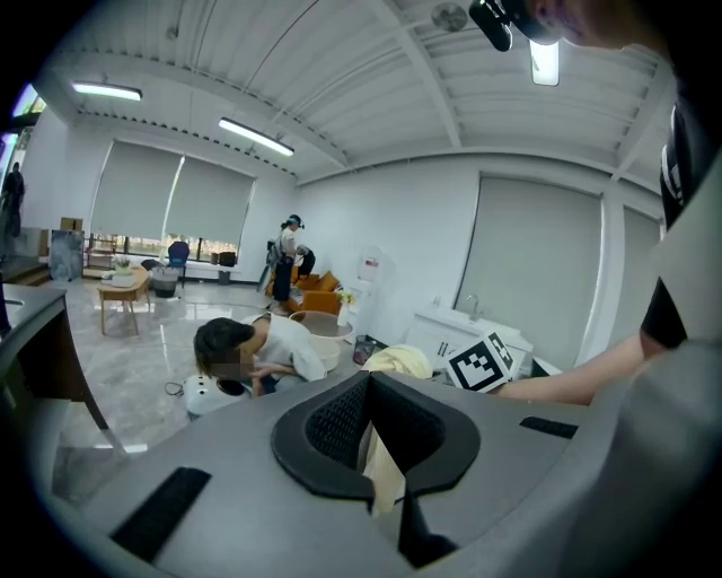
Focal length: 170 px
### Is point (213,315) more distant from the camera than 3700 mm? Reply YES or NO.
NO

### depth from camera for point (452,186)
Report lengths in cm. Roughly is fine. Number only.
178

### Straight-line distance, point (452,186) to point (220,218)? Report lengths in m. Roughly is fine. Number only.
4.34

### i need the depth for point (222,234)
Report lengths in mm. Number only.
3014

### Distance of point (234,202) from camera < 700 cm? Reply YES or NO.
YES

